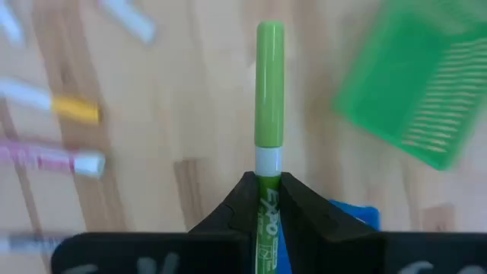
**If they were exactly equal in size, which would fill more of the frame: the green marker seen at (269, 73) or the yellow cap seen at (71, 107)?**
the green marker

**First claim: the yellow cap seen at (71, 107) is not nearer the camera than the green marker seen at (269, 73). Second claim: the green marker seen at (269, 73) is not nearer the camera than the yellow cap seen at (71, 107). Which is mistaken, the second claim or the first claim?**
the second claim

